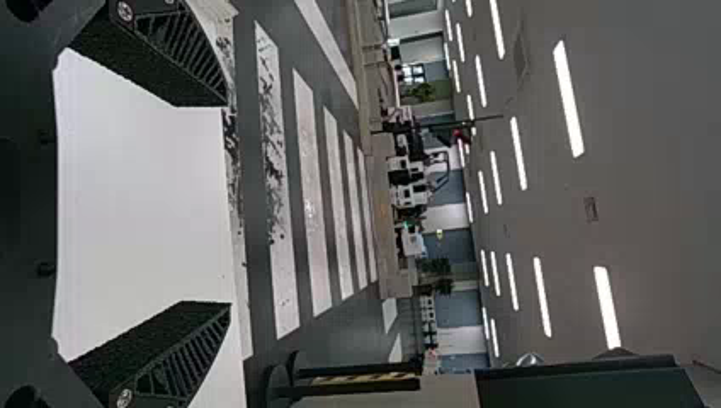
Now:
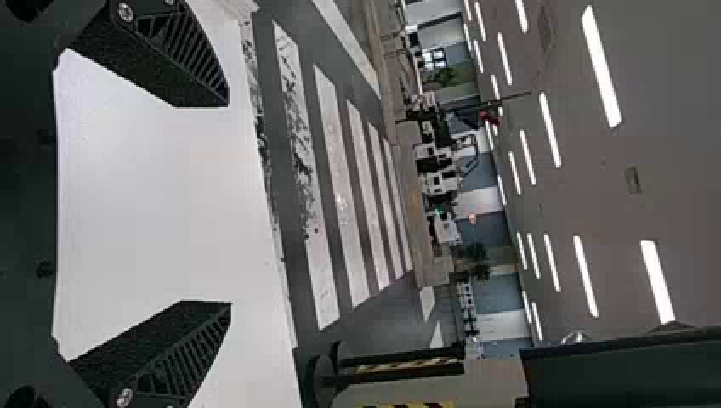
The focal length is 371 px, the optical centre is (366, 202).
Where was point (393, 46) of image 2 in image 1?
[374, 58]
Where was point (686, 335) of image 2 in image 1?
[631, 362]
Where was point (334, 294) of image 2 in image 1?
[295, 302]
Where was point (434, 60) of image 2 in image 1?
[413, 75]
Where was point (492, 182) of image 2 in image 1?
[460, 199]
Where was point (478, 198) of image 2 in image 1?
[446, 213]
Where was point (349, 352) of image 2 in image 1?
[306, 362]
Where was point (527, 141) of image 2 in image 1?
[497, 162]
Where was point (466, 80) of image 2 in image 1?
[443, 98]
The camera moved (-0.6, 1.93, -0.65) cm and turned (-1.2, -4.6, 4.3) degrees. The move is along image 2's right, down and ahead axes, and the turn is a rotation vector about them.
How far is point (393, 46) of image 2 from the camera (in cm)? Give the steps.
In image 1: (374, 58)
Lens distortion: small
With the camera's turn undone = (374, 58) rotated by (1.2, 4.6, -4.3) degrees = (393, 47)
Disparity in y = 47 − 46 = 1 px, too small to triangulate
Estimated depth ≈ 706.5 cm
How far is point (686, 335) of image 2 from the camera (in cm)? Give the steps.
In image 1: (631, 362)
Lens distortion: small
With the camera's turn undone = (631, 362) rotated by (1.2, 4.6, -4.3) degrees = (688, 340)
Disparity in y = 340 − 335 = 5 px, too small to triangulate
Estimated depth ≈ 127.7 cm
